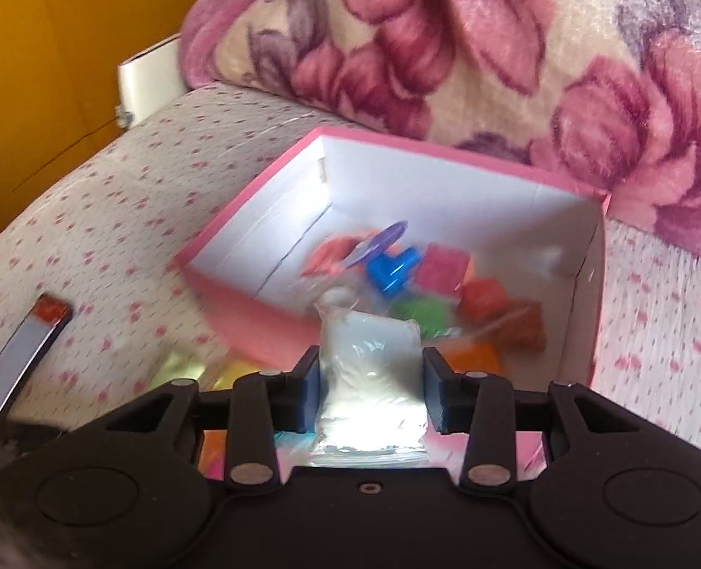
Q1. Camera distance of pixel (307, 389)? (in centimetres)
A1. 10.2 cm.

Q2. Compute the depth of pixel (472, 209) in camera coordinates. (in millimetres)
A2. 353 mm.

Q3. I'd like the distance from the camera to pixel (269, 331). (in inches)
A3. 10.3 in.

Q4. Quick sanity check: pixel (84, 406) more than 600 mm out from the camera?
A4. No.

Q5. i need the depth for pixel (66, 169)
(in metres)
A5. 0.972 m.

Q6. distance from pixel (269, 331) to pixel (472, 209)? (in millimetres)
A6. 214 mm.

